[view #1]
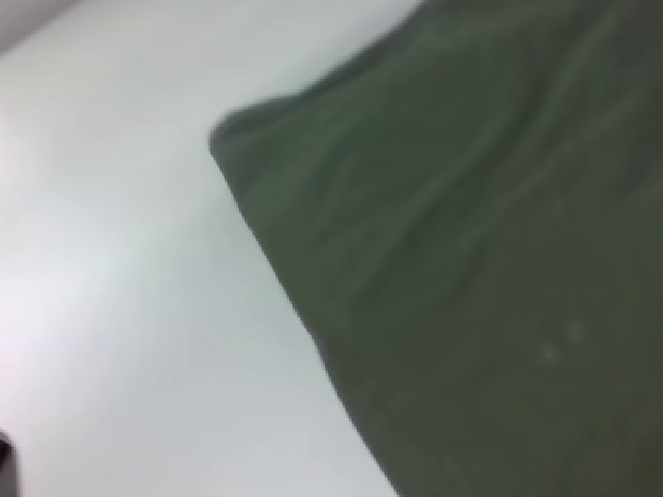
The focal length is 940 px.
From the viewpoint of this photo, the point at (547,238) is 27.3 cm away.
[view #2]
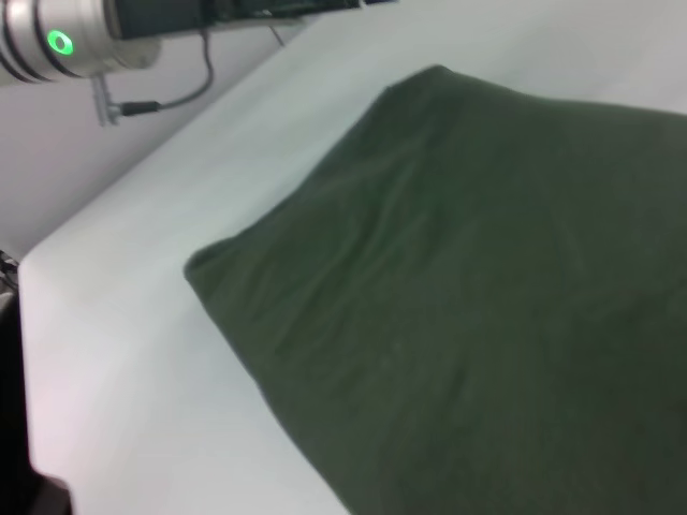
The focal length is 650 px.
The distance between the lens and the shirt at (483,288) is 28.0 cm.
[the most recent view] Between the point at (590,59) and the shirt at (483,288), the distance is 19.5 cm.
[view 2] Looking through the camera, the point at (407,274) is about 31.8 cm away.
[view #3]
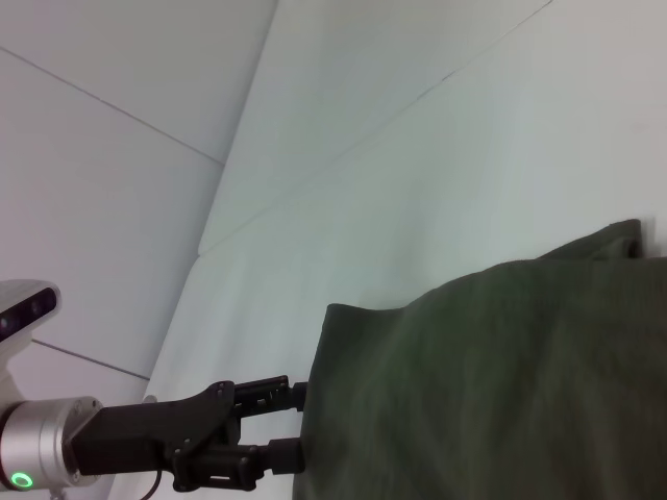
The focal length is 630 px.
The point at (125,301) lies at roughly 96.6 cm from the camera.
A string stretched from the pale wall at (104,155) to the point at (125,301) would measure 23.2 cm.
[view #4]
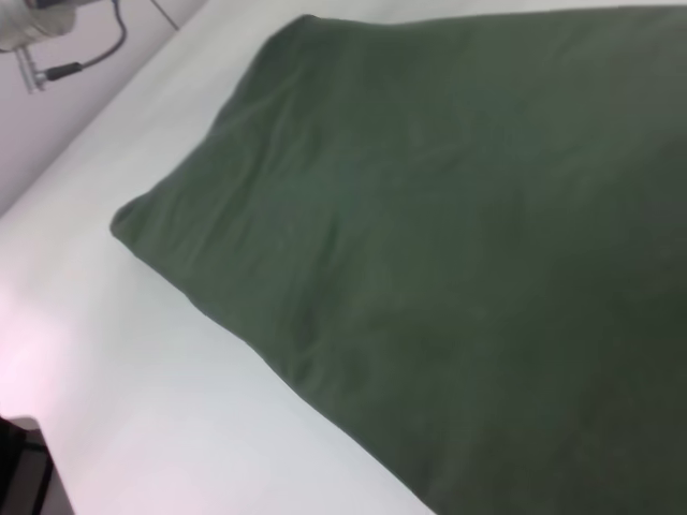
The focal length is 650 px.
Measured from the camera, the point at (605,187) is 24.1 cm away.
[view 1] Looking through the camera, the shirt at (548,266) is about 26.5 cm away.
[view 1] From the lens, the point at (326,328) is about 29.9 cm away.
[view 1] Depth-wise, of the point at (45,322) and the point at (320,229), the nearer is the point at (320,229).
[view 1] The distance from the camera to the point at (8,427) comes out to 38.1 cm.
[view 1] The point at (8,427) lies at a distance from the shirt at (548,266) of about 23.4 cm.
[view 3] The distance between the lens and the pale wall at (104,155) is 99.4 cm.
